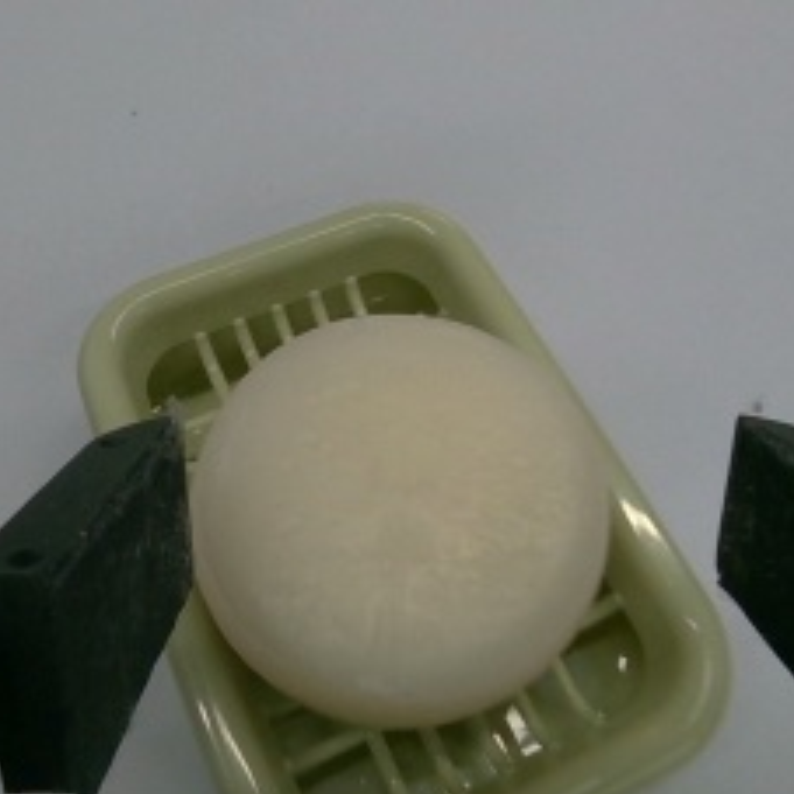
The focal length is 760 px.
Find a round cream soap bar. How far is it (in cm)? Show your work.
Location: (403, 508)
Endpoints: (400, 316), (400, 725)
Apparent size = 725 - 316 = 409 px
Real size ~ 6.6 cm
Distance from the camera = focal length * real size / apparent size = 760 * 6.6 / 409 = 12.3 cm
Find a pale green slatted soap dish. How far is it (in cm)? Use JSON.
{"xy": [512, 774], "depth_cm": 11.9}
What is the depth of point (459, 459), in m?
0.118
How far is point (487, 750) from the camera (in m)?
0.122
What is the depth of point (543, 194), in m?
0.206
